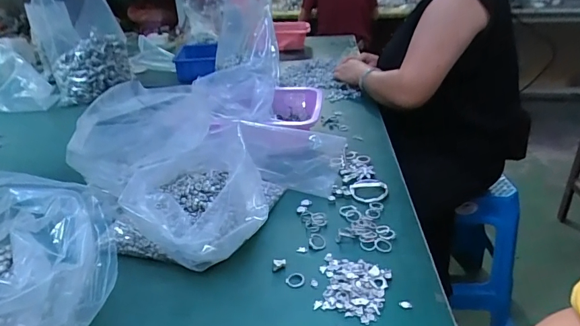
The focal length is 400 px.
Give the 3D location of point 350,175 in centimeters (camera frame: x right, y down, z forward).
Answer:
(10.3, 2.1, 66.9)

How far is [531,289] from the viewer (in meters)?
1.428

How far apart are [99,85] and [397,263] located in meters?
0.971

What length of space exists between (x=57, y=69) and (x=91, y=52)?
0.115 metres

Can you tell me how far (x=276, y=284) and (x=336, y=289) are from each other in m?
0.074

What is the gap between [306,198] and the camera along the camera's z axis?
0.633 metres

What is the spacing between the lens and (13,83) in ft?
3.750

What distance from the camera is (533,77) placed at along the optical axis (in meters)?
1.658

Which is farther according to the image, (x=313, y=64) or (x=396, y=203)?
(x=313, y=64)

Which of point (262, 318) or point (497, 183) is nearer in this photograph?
point (262, 318)

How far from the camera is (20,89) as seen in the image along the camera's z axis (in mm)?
1152

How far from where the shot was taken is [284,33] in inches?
48.26

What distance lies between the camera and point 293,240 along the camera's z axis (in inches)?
21.42

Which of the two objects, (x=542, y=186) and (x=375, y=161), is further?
(x=542, y=186)

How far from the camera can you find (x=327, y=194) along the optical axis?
0.632 metres

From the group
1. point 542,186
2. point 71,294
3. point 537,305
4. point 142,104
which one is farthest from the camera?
point 542,186

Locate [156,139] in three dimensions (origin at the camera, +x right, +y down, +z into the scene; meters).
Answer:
(-0.236, -0.041, 0.702)

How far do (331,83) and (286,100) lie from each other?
192 millimetres

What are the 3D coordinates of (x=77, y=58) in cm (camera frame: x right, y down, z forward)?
(-60.0, -29.5, 112.0)

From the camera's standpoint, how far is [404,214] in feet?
1.872

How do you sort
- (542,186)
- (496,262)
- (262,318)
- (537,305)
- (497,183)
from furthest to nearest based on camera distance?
1. (542,186)
2. (537,305)
3. (496,262)
4. (497,183)
5. (262,318)

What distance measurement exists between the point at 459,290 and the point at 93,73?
1188 millimetres

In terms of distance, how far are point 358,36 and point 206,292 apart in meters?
1.047
